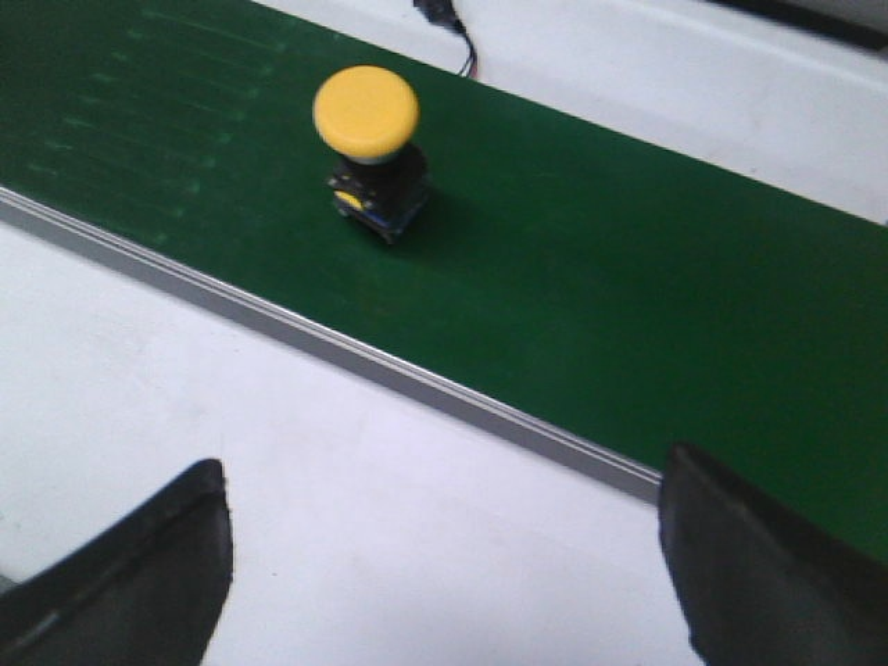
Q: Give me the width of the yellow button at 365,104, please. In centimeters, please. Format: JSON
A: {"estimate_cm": 3.6}
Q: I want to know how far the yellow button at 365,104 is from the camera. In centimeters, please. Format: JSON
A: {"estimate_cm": 24.0}
